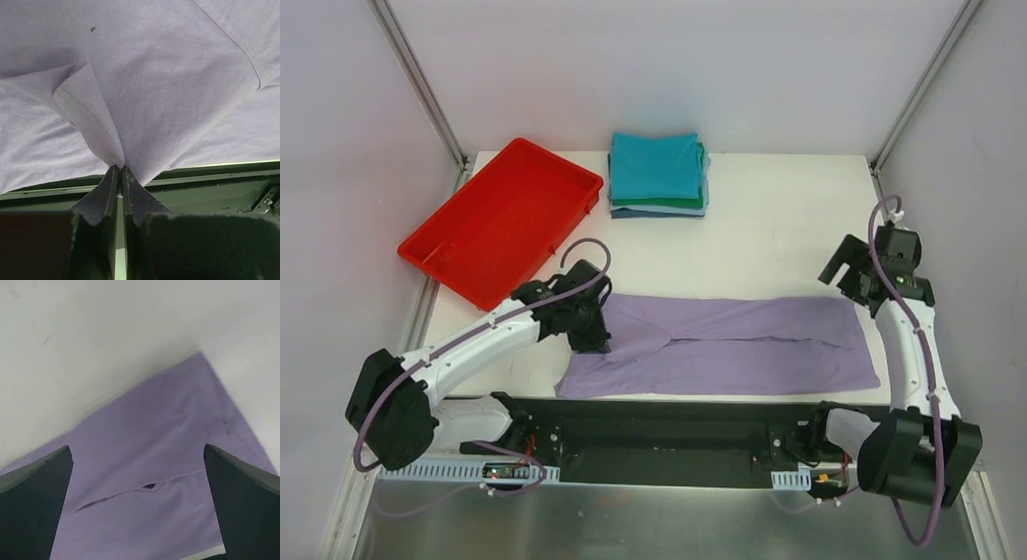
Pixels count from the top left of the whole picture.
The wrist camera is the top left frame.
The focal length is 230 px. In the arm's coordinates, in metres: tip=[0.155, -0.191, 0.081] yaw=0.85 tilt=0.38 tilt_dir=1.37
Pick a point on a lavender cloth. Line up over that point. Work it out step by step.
Lavender cloth: pixel (127, 105)
Going straight down, the gripper lands at: (95, 115)
Gap right in the picture ~ 0.029 m
Gap up in the picture ~ 0.005 m
Picture right, in the arm's axes = (cos(yaw), sin(yaw)) = (cos(0.85), sin(0.85)) = (0.660, 0.751)
Picture up, in the arm's axes = (-sin(yaw), cos(yaw)) = (-0.751, 0.660)
Move = gap right * picture right + gap up * picture up = 0.029 * (0.660, 0.751) + 0.005 * (-0.751, 0.660) = (0.015, 0.025) m
Target = tip + move = (0.155, -0.191) + (0.015, 0.025) = (0.170, -0.166) m
Distance to move = sqrt(0.015**2 + 0.025**2) = 0.029 m
Already lined up (within 0.02 m)? 0.029 >= 0.02, so no
